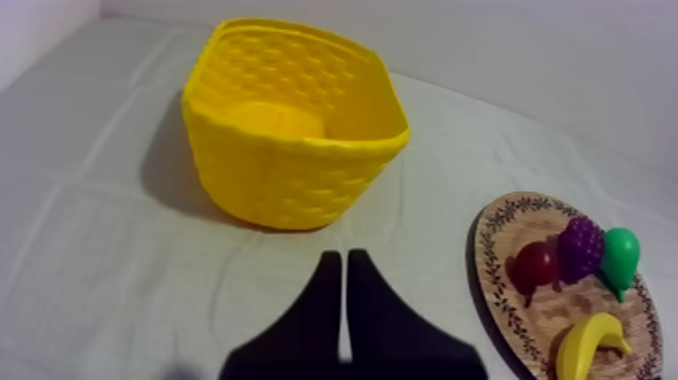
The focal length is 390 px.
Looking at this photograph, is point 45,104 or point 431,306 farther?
point 45,104

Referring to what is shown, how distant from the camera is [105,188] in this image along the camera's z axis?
33.9cm

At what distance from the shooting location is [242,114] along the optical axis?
454mm

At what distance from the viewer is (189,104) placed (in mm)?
279

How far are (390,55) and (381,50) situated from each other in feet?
0.064

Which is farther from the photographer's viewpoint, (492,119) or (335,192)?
(492,119)

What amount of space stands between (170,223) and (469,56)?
0.581 meters

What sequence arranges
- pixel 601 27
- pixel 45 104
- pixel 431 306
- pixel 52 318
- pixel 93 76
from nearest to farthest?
pixel 52 318 < pixel 431 306 < pixel 45 104 < pixel 93 76 < pixel 601 27

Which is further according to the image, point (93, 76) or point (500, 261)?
point (93, 76)

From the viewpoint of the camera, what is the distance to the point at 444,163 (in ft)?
1.735

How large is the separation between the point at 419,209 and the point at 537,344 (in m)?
0.201

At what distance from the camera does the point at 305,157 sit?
28.3 centimetres

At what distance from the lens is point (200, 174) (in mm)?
332

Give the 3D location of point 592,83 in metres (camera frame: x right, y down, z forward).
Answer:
(0.538, -0.232, 0.674)

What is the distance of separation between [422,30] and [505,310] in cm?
48.9

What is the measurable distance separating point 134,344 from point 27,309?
0.100 metres

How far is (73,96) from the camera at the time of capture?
16.51 inches

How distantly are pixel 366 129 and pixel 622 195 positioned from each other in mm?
600

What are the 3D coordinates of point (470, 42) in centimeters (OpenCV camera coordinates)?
(23.8, -27.0, 63.9)

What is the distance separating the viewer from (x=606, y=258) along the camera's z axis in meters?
0.427

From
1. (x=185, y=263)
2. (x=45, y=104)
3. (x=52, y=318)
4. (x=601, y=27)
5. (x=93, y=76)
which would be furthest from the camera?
(x=601, y=27)

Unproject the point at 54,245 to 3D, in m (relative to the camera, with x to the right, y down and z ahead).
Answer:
(-0.250, 0.046, 0.275)

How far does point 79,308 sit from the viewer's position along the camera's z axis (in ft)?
0.804
